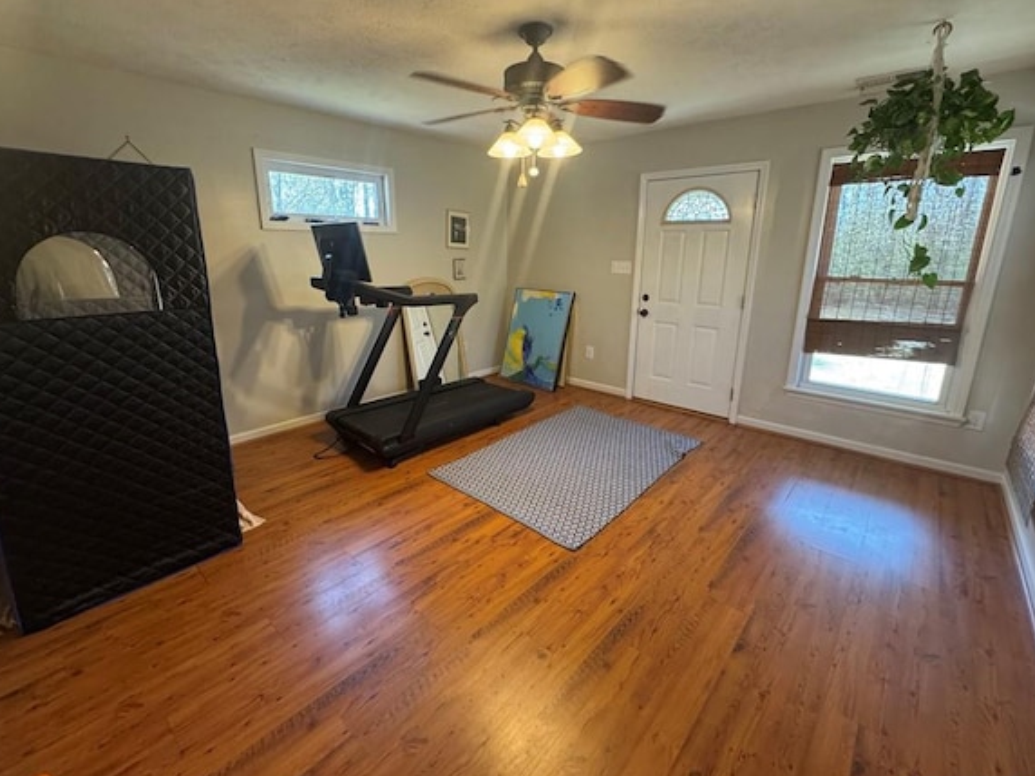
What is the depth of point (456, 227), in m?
4.391
